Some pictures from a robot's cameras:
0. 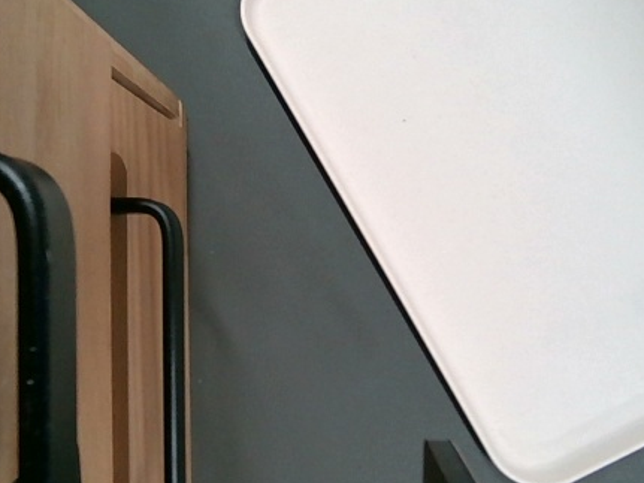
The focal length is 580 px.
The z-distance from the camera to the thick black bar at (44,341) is 11.3 cm.
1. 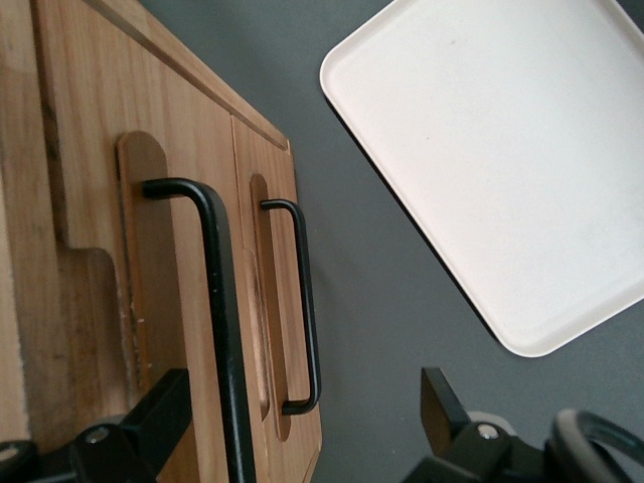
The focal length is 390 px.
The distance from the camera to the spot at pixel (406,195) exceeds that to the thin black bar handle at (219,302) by 24.8 cm.
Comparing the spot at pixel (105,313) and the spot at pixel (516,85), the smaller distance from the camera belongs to the spot at pixel (105,313).
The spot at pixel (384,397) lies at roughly 41.9 cm from the camera.
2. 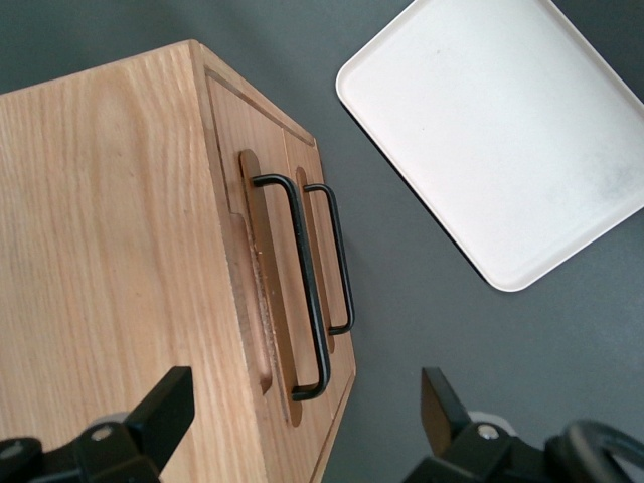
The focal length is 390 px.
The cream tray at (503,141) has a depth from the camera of 49.6 cm.
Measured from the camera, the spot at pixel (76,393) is 25.9 cm away.
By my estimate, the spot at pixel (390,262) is 54.0 cm from the camera.
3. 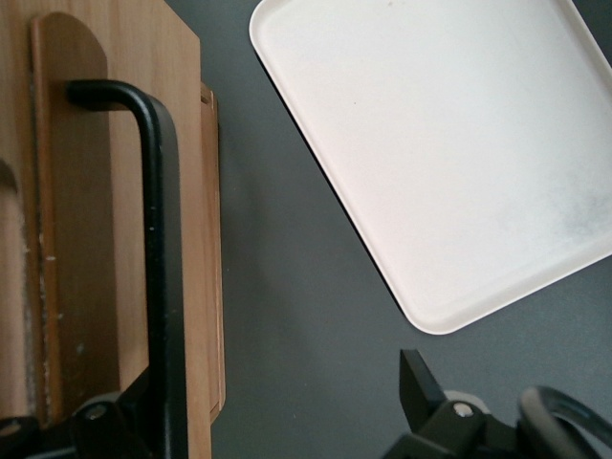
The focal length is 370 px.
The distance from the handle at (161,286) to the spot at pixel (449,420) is 8.9 cm.
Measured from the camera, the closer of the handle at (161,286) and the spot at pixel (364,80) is the handle at (161,286).
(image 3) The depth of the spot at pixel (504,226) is 35.5 cm.
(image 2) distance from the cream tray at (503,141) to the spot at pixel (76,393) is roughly 51.6 cm
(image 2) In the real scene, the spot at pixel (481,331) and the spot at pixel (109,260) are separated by 45.7 cm, point to point.
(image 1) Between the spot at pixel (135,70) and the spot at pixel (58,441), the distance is 14.4 cm.
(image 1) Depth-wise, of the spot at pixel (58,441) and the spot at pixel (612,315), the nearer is the spot at pixel (58,441).
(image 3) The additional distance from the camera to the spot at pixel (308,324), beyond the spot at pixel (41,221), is 27.8 cm.
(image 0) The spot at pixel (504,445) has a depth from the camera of 36.7 cm.
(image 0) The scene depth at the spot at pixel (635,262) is 36.6 cm.
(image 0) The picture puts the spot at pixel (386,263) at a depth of 37.2 cm.
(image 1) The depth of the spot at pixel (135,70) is 16.7 cm.
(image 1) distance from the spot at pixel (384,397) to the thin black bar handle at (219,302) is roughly 31.7 cm
